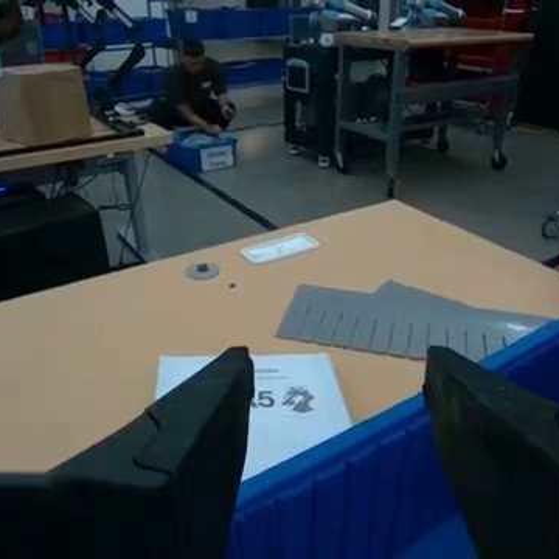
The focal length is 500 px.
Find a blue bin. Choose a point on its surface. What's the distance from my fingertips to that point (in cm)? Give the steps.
Where the fingertips would meet: at (343, 371), depth ≈ 11.0 cm
Blue bin: at (194, 24), depth ≈ 538.4 cm
Ahead = object depth − fingertip depth = 538.4 − 11.0 = 527.4 cm
Right of the fingertips ≈ -111.0 cm
Down from the fingertips ≈ -281.1 cm
Distance = √(ahead² + right² + down²) = √(527.4² + (-111.0)² + (-281.1)²) = 607.9 cm
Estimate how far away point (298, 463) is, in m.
0.380
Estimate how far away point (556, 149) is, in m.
4.332
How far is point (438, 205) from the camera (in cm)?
324.2
